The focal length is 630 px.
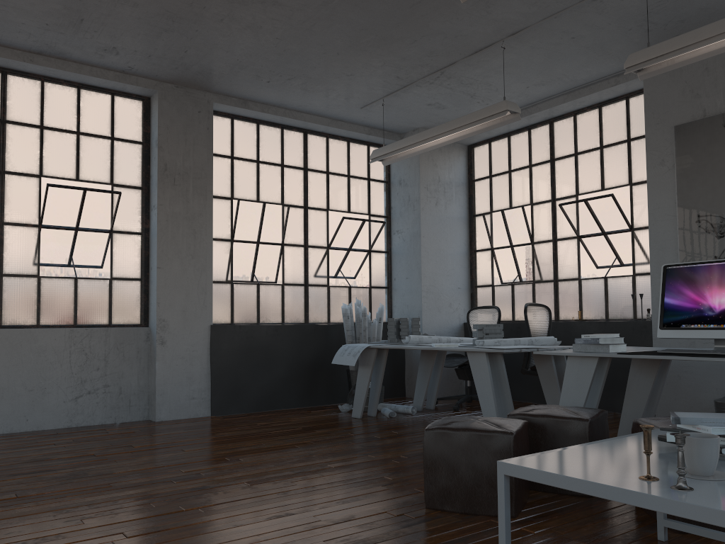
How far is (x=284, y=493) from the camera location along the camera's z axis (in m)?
3.33

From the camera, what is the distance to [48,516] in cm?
296

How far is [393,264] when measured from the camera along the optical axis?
793 centimetres

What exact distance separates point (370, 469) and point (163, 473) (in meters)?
1.26

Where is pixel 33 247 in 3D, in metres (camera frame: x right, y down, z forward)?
(-2.93, -0.37, 5.59)

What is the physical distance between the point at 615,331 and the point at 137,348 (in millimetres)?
4650

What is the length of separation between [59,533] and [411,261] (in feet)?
17.9

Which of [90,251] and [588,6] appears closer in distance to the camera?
[588,6]

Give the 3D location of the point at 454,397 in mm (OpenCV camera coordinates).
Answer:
(993, 1155, 6748)

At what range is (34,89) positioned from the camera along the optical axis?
223 inches

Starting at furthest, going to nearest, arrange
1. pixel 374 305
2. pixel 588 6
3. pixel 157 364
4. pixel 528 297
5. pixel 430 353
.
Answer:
pixel 374 305, pixel 528 297, pixel 430 353, pixel 157 364, pixel 588 6

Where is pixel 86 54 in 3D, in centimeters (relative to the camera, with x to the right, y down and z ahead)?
(-240, -204, 545)

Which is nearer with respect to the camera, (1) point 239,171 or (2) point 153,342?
(2) point 153,342

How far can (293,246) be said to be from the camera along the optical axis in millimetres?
7147

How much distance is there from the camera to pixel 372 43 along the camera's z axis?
209 inches

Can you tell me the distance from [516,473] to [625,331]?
4.64m

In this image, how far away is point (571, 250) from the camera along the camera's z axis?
6.81 metres

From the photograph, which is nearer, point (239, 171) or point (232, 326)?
point (232, 326)

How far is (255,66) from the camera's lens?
5.76 m

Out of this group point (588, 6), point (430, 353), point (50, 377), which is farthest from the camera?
point (430, 353)

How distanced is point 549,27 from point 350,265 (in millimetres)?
3705

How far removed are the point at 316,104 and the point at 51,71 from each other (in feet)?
8.41

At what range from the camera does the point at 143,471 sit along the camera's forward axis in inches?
153
